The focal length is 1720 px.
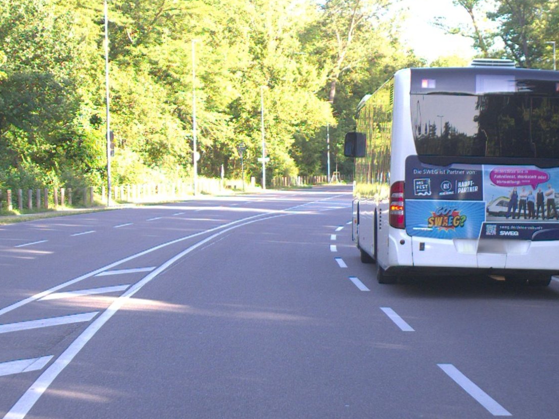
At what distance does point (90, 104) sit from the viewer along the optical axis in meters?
77.4

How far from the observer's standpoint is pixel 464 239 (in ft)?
67.9

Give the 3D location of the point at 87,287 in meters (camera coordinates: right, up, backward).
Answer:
(-2.67, -1.07, -23.94)

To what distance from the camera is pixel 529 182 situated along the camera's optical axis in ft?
67.9

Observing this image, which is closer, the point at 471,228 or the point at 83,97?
the point at 471,228

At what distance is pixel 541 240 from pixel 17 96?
173 feet

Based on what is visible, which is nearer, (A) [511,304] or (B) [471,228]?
(B) [471,228]

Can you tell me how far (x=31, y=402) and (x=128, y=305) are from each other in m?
8.94

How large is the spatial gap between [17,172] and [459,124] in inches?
2016

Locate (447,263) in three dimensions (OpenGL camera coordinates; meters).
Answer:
(2.01, -0.63, -20.71)

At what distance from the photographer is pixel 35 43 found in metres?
70.6

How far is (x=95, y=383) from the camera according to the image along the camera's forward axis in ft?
42.8

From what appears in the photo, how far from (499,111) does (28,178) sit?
5129 centimetres

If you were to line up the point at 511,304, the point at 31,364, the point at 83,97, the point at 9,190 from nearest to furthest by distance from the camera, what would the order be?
the point at 31,364 → the point at 511,304 → the point at 9,190 → the point at 83,97

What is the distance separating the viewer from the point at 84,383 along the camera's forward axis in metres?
13.1

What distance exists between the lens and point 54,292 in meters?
22.8

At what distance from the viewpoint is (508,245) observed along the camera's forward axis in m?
20.7

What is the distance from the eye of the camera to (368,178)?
32.1m

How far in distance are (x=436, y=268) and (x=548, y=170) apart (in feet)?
5.85

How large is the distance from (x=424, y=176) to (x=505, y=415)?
30.4ft

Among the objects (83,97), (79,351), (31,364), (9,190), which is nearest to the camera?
(31,364)

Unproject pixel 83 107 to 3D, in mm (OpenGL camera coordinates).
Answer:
(-8887, 4584, -77711)

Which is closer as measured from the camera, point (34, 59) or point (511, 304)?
point (511, 304)
